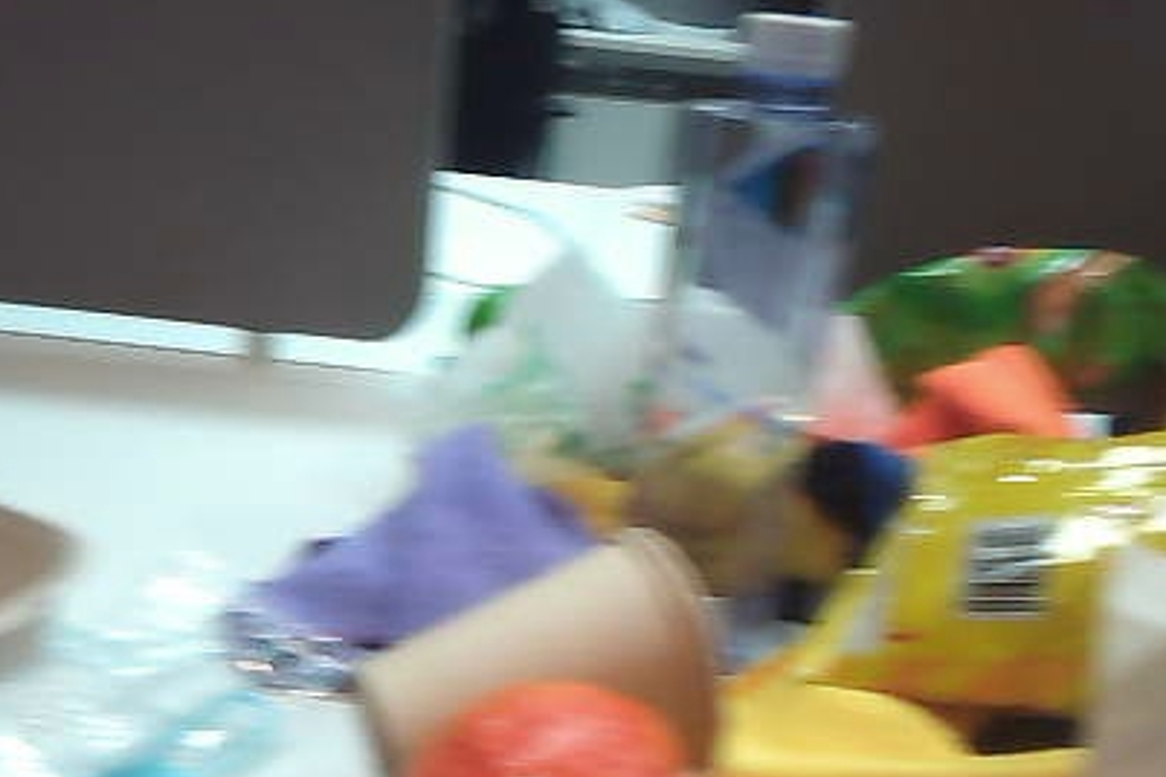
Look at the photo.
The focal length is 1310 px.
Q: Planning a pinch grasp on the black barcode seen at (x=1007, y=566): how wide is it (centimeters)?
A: Maybe 2.4 cm.
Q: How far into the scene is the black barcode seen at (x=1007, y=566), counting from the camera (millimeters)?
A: 414 mm from the camera.
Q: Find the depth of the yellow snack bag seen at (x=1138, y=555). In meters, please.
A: That's 0.386 m.
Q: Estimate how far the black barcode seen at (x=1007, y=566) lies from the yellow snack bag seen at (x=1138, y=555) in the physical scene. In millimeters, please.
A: The distance is about 40 mm.
